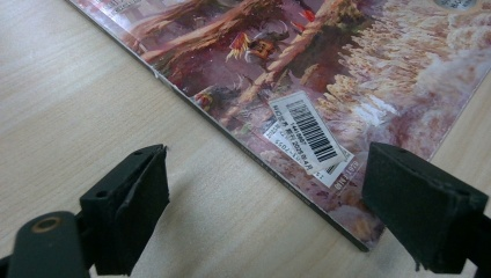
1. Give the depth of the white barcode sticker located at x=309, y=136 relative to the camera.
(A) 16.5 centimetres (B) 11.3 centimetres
B
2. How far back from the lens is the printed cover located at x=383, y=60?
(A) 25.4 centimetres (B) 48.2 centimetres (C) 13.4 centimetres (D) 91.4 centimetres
C
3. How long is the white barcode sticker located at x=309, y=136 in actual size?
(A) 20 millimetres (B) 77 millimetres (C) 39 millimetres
C
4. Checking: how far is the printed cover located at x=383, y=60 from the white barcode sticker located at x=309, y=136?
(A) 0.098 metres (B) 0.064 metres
B
